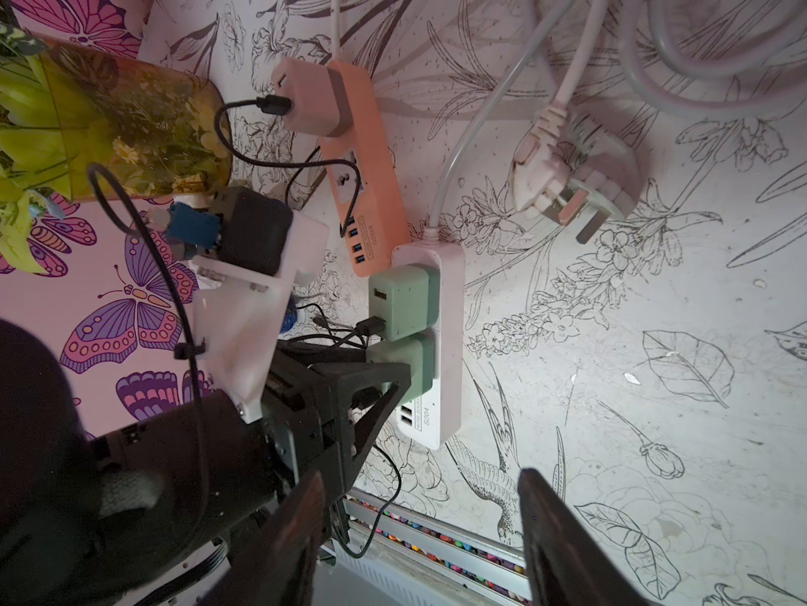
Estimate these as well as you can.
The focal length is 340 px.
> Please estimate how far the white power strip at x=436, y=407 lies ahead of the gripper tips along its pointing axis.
14.5 cm.
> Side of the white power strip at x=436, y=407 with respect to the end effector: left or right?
Right.
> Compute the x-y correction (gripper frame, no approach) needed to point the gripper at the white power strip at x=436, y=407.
Right by 1.2 cm and down by 10.8 cm.
